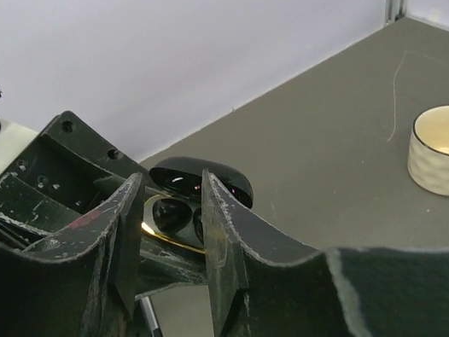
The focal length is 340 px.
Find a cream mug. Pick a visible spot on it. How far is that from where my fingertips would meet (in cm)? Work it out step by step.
Where the fingertips would meet: pixel (173, 180), depth: about 14.9 cm
Cream mug: pixel (431, 158), depth: about 39.5 cm
Forward = object depth - fingertip depth = 39.5 - 14.9 = 24.6 cm
Right of the fingertips: about 30.2 cm
Down from the fingertips: about 0.8 cm
Distance = sqrt(forward^2 + right^2 + down^2) = sqrt(24.6^2 + 30.2^2 + 0.8^2) = 39.0 cm
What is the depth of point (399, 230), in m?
0.419
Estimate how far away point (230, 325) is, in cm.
8.2
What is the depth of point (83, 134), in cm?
20.0
